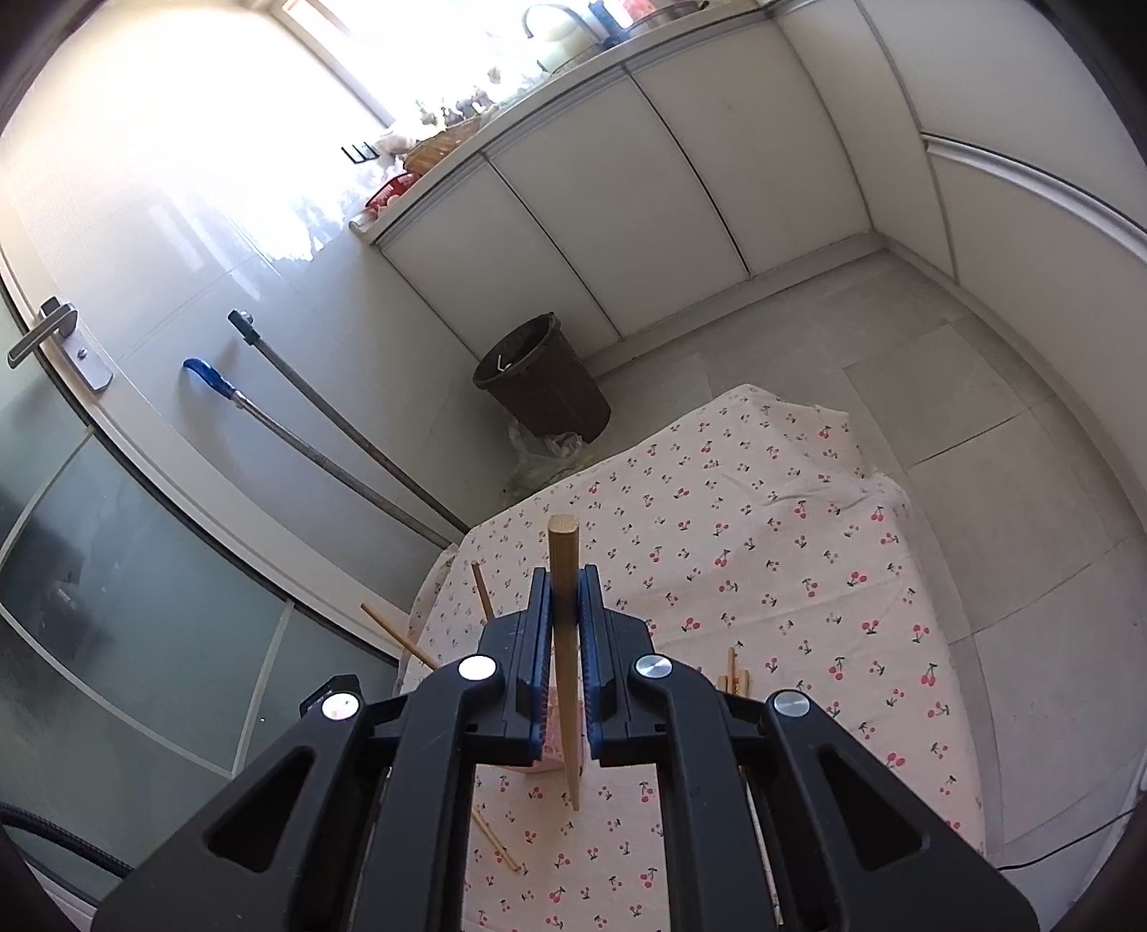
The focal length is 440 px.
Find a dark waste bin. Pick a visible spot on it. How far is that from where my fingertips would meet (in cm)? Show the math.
Where the fingertips would meet: pixel (569, 595), depth ≈ 12.9 cm
Dark waste bin: pixel (535, 373), depth ≈ 98.2 cm
Ahead = object depth - fingertip depth = 98.2 - 12.9 = 85.3 cm
Right of the fingertips ≈ -6.8 cm
Down from the fingertips ≈ -26.3 cm
Total distance = √(ahead² + right² + down²) = √(85.3² + (-6.8)² + (-26.3)²) = 89.5 cm
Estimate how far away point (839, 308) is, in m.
0.872
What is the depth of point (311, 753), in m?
0.050
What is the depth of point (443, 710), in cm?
6.3
